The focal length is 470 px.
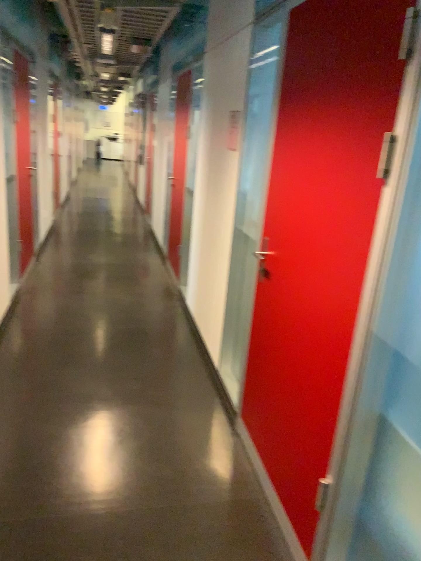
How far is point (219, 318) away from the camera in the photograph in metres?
3.34

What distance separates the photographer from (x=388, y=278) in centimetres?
134

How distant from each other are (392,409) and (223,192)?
202 centimetres

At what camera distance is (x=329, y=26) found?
1.59 m

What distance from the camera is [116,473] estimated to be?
219 centimetres

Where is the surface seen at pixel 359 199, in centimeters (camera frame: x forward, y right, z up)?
(143, 46, 23)

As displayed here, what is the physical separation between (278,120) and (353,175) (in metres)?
0.51

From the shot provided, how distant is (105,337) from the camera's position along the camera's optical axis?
3.58m

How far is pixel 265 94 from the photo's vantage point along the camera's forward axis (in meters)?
2.42

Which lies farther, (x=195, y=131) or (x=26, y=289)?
(x=26, y=289)

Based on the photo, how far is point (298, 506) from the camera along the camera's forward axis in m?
1.75

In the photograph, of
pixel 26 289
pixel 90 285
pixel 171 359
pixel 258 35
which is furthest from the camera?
pixel 90 285

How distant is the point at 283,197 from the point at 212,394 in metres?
1.54

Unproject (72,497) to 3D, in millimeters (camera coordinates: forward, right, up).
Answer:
(2033, -598, -973)

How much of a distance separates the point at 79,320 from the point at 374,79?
10.1ft

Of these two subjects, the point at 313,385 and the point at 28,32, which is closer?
the point at 313,385

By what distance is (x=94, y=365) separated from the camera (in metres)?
3.15

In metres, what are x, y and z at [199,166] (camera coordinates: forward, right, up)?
(3.37, -0.07, 0.78)

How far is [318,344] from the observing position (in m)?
1.69

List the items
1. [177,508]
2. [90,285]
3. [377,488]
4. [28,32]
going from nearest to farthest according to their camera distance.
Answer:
1. [377,488]
2. [177,508]
3. [28,32]
4. [90,285]

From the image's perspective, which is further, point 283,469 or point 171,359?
point 171,359

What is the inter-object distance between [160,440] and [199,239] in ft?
4.76

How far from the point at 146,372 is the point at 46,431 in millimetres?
835
